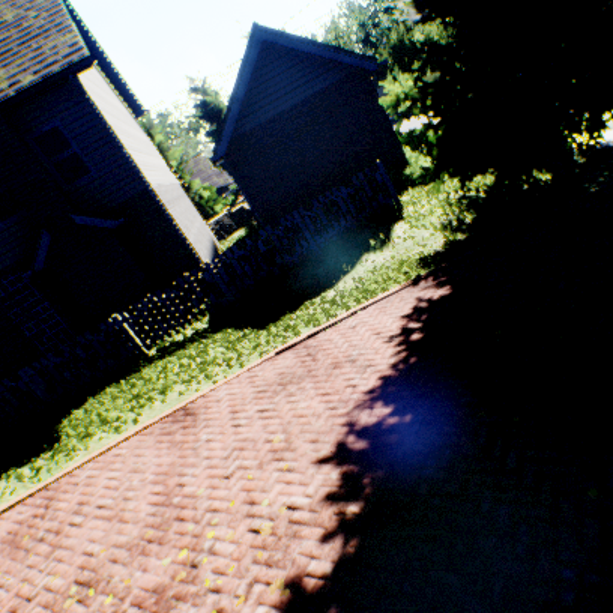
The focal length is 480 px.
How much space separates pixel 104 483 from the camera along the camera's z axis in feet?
26.1

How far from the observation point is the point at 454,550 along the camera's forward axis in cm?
368

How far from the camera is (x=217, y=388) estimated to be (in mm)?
9218

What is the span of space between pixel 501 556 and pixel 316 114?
1434 centimetres

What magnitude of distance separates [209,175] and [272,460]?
195 feet

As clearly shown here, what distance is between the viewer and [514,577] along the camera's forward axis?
10.6 feet

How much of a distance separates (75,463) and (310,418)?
5.10 m

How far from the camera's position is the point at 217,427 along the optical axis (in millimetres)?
7729

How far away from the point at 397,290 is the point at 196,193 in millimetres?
34051

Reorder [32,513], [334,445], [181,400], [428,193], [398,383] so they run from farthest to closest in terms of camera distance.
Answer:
[428,193] → [181,400] → [32,513] → [398,383] → [334,445]

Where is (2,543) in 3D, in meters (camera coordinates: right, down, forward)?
(-4.64, 3.68, 7.89)

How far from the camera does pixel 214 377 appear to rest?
988 centimetres

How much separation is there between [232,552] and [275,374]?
3.81m

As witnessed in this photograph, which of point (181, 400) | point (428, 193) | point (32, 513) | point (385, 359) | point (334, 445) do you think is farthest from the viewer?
point (428, 193)

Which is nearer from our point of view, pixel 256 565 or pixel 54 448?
pixel 256 565

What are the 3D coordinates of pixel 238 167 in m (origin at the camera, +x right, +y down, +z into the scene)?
(-2.02, -4.24, 15.42)

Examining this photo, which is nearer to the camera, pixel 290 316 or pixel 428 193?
pixel 290 316

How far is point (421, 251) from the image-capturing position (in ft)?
37.5

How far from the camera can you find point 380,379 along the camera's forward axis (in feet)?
22.0

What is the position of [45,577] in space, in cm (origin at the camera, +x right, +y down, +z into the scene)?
(-323, 343, 633)

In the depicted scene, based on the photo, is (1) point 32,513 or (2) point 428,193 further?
(2) point 428,193

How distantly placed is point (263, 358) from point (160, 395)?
250 centimetres

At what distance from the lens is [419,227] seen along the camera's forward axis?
40.2ft
